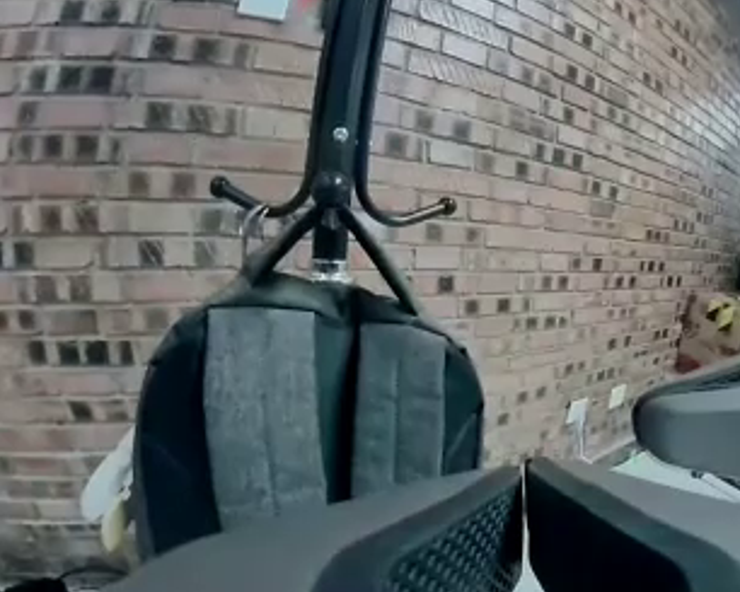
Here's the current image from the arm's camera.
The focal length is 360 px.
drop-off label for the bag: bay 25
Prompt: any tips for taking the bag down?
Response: Grip it by the top loop and lift it up clear of the hook before pulling it away, so the stand doesn't tip.

Prompt: Say the depth of the surface at (235,124).
Response: 0.667 m from the camera.

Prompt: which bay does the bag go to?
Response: Bay 25

Prompt: Kindly provide the distance between the backpack near (310,411) and the surface at (199,151).
Response: Straight line: 0.600 m.

Prompt: Of the backpack near (310,411) and the surface at (310,80), which has the smaller depth?
Response: It looks like the backpack near (310,411) is nearer.

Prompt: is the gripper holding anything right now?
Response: No, nothing is held between the gripper's jaws.

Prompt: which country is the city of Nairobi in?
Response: Nairobi is in Kenya.

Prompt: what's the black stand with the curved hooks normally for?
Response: It's normally used for hanging up coats, bags and similar items.

